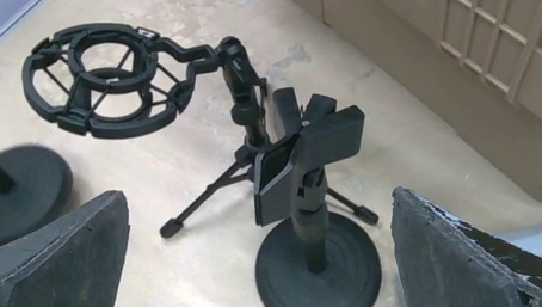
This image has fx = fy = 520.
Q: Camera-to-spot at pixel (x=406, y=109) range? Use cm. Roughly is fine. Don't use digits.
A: Fifty-three centimetres
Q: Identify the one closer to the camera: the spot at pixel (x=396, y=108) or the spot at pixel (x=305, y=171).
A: The spot at pixel (x=305, y=171)
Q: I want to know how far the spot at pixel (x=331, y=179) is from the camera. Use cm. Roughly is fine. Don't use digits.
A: Fifty-one centimetres
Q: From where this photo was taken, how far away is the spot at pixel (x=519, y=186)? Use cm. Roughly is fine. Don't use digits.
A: Forty-eight centimetres
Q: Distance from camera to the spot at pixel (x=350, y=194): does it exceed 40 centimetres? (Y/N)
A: Y
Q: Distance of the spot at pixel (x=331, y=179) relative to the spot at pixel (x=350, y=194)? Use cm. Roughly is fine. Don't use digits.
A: Two centimetres
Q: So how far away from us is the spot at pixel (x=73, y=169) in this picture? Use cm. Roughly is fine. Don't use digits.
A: Fifty-four centimetres
